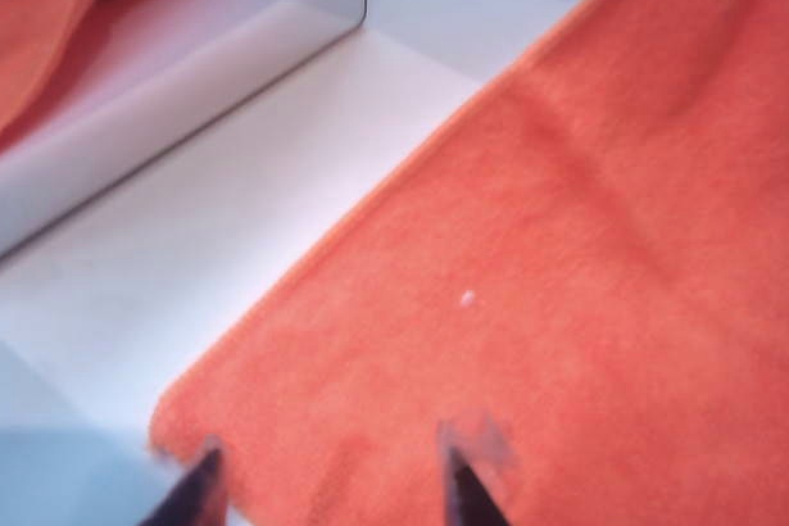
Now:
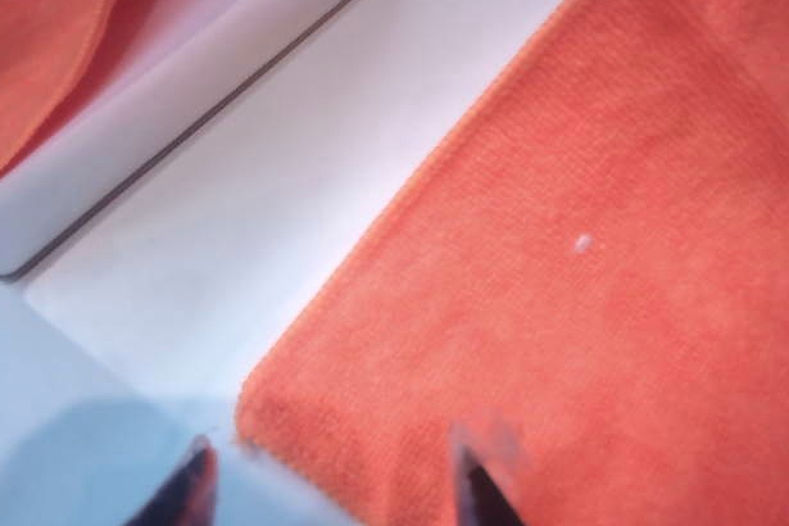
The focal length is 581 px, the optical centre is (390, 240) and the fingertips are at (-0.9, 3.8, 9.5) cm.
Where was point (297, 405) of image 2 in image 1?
[207, 419]
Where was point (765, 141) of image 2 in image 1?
[616, 229]
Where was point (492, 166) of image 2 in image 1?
[397, 228]
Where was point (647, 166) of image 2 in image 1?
[523, 240]
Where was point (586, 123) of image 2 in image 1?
[477, 201]
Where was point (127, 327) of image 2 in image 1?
[60, 340]
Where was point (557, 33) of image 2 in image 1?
[456, 129]
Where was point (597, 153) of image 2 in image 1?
[483, 226]
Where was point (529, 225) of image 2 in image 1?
[424, 279]
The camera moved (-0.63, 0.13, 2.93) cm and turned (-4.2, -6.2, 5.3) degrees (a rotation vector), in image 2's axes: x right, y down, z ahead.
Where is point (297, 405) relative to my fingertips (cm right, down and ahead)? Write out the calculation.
Same point in image 1: (207, 419)
Lens distortion: small
Without the rotation = (207, 419) rotated by (4.2, 6.2, -5.3) degrees = (291, 382)
Shift in y = 382 - 405 = -23 px
Pixels from centre = 382 - 240 = 142 px
Depth = (focal length × move down - pixels from centre × move ahead) / shift = (581 × 0.13 - 142 × 2.93) / (-23) = (75.53 - 416.06) / (-23) = -340.53 / (-23) = 14.8 cm
Right of the camera = (x - centre x) × depth / focal length = (297 - 390) × 14.8 / 581 = -2.4 cm
Down from the camera = (y - centre y) × depth / focal length = (405 - 240) × 14.8 / 581 = 4.2 cm
From the fingertips = (right, down, depth) - fingertips = (-2.4, 4.2, 14.8) - (-0.9, 3.8, 9.5) = (-1.5, 0.4, 5.3) cm
Between the fingers? no
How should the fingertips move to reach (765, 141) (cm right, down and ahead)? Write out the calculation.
Same point in image 1: (616, 229)
Lens distortion: small
Without the rotation = (616, 229) rotated by (4.2, 6.2, -5.3) degrees = (689, 160)
Shift in x = 689 - 765 = -76 px
Pixels from centre = 689 - 390 = 299 px
Depth = (focal length × move right - pixels from centre × move ahead) / shift = (581 × (-0.63) - 299 × 2.93) / (-76) = (-366.03 - 876.07) / (-76) = -1242.1 / (-76) = 16.3 cm
Right of the camera = (x - centre x) × depth / focal length = (765 - 390) × 16.3 / 581 = 10.5 cm
Down from the camera = (y - centre y) × depth / focal length = (141 - 240) × 16.3 / 581 = -2.8 cm
From the fingertips = (right, down, depth) - fingertips = (10.5, -2.8, 16.3) - (-0.9, 3.8, 9.5) = (11.4, -6.6, 6.8) cm
Between the fingers? no
